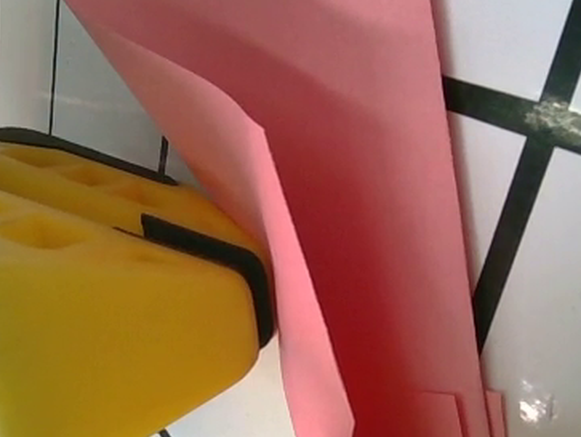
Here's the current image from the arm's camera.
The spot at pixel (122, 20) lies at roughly 133 millimeters from the camera.
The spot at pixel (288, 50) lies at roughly 101 millimeters from the camera.
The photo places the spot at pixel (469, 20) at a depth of 80 millimeters.
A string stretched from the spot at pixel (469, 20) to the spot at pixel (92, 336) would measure 61 millimeters.
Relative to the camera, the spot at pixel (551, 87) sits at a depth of 71 millimeters.
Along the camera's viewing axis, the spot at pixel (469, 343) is 78 millimeters out.
